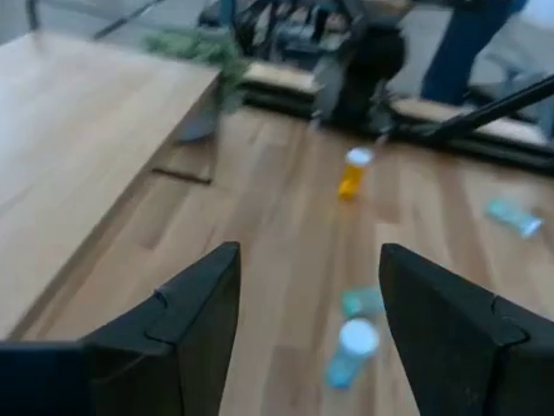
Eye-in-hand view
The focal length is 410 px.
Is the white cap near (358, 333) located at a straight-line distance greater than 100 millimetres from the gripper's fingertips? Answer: Yes.
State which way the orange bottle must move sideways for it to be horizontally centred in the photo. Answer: left
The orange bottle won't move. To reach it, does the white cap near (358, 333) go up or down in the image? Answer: up
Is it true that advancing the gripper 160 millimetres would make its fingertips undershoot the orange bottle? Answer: Yes.
